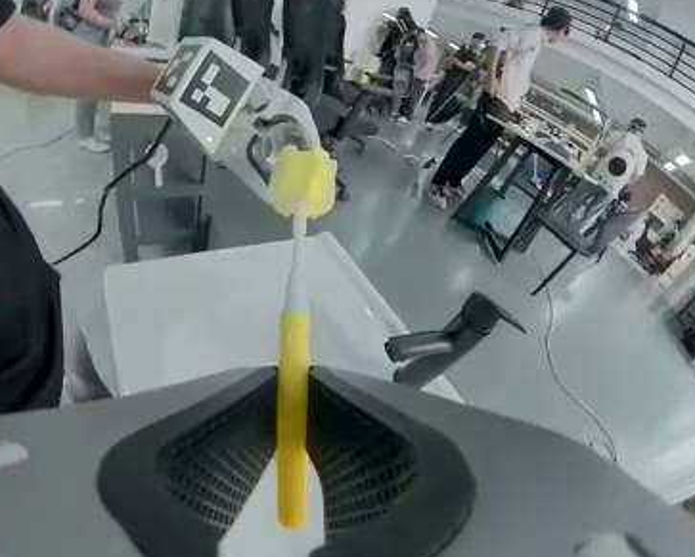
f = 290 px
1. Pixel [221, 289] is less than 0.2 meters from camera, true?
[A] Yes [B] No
B
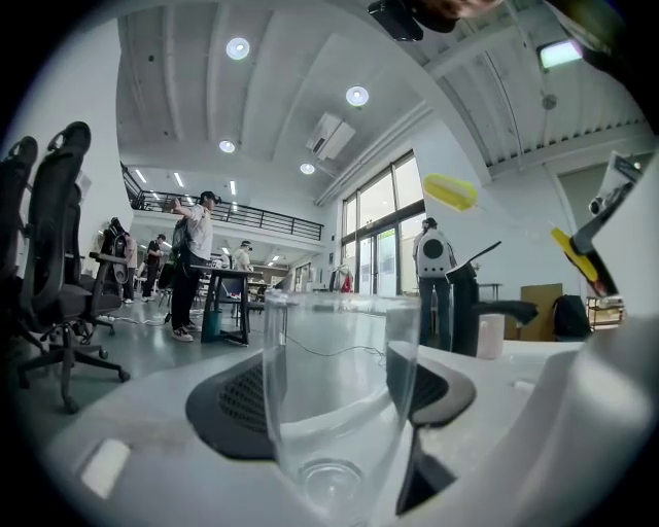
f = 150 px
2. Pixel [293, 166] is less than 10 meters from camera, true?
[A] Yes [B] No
A
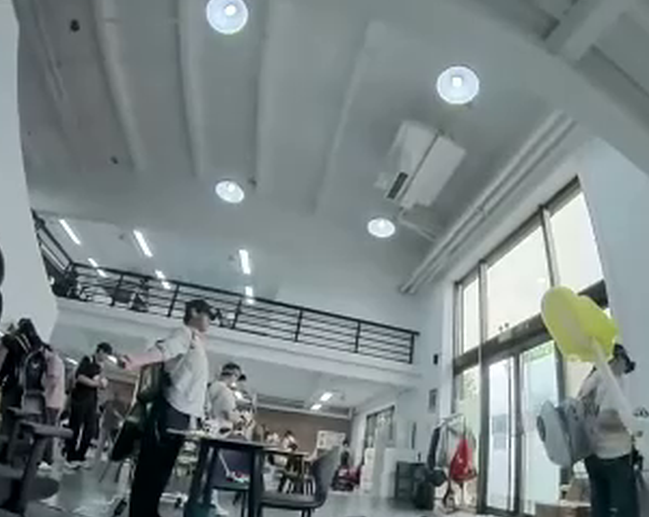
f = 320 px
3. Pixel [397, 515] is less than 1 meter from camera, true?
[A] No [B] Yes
A
